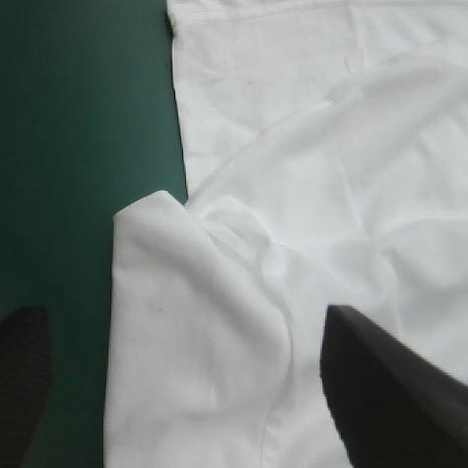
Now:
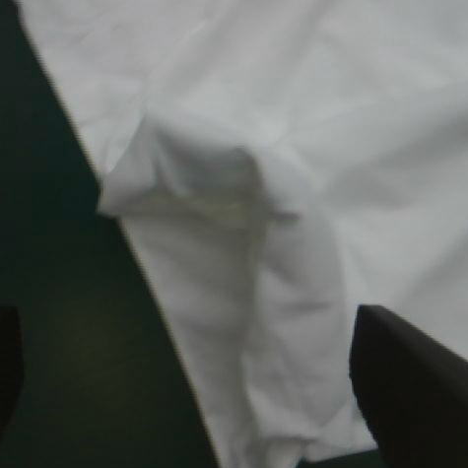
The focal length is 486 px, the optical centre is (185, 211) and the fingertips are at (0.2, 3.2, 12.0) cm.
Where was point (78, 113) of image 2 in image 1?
[191, 144]
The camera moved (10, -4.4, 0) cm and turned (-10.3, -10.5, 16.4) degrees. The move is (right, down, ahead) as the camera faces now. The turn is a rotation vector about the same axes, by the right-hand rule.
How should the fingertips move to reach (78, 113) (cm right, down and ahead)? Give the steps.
In image 1: (191, 144)
Lens distortion: small
Without the rotation = (191, 144) rotated by (10.3, 10.5, -16.4) degrees = (249, 39)
Shift in x = 249 - 78 = 171 px
Pixels from centre = 249 - 185 = 64 px
Depth = (focal length · move right - pixels from centre · move ahead) / shift = (486 · 10 - 64 · 0) / 171 = (4860 - 0) / 171 = 4860 / 171 = 28.4 cm
Right of the camera = (x - centre x) · depth / focal length = (78 - 185) · 28.4 / 486 = -6.3 cm
Down from the camera = (y - centre y) · depth / focal length = (113 - 211) · 28.4 / 486 = -5.7 cm
Offset = (right, down, depth) - fingertips = (-6.3, -5.7, 28.4) - (0.2, 3.2, 12.0) = (-6.5, -8.9, 16.4) cm
Is that point where the fingertips would close? no
